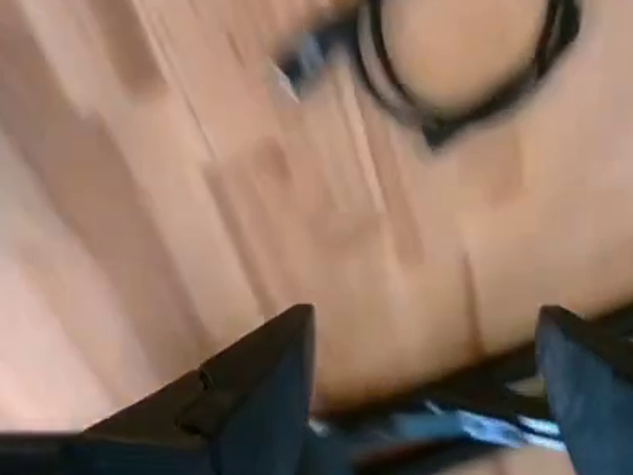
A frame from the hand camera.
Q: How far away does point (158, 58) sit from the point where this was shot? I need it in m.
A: about 0.26 m
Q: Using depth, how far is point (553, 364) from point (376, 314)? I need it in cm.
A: about 24 cm
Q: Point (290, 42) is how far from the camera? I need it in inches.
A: about 11 in
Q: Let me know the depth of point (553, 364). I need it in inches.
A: about 4 in
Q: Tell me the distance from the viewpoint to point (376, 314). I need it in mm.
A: about 326 mm
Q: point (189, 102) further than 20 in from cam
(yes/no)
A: no
